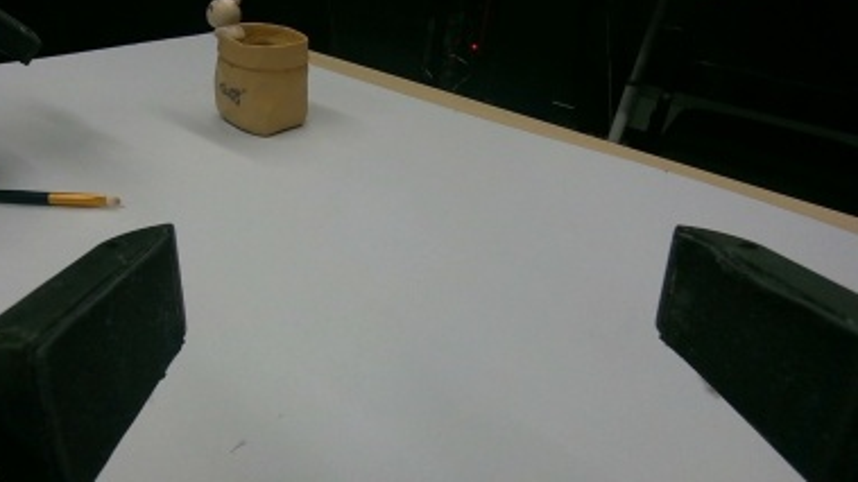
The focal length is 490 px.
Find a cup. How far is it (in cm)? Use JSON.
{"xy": [259, 78], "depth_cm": 38.9}
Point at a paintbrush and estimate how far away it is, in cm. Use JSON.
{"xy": [12, 198], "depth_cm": 30.4}
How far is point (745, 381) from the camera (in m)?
0.072
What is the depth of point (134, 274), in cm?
7.0
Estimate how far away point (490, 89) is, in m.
2.058
